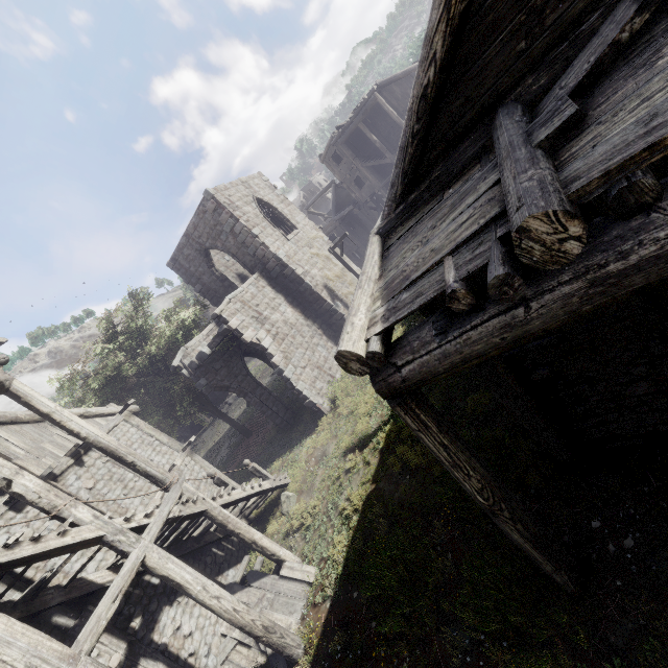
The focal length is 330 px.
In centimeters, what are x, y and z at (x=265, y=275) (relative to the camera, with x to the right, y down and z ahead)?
(-377, -325, 1842)

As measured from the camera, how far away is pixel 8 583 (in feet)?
22.2

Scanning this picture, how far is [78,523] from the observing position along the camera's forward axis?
662 centimetres

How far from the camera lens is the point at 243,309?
52.3ft

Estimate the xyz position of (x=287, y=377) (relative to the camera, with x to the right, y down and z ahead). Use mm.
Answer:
(-2123, 1980, 15266)

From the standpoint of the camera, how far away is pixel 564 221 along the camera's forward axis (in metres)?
2.11

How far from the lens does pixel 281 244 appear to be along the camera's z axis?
18656mm

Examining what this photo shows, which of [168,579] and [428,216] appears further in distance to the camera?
[168,579]

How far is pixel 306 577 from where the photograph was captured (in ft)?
30.1

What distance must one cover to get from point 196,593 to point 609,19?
10545 mm

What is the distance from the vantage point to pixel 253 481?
1174 cm

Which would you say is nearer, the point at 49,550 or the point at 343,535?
the point at 49,550

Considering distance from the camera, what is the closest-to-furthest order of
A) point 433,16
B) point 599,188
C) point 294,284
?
point 599,188, point 433,16, point 294,284

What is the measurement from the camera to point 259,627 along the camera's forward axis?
24.2ft

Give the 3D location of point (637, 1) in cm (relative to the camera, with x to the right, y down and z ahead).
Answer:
(227, -249, 250)

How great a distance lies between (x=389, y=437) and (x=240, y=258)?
12.9 m

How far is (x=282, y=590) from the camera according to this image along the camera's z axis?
9297 millimetres

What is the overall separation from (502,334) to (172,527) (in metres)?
10.9

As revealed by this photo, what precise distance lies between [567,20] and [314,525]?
12.2m

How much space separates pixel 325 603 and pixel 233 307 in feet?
38.3

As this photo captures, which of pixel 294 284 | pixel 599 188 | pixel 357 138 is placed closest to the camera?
pixel 599 188

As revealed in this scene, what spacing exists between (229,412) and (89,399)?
1354 cm
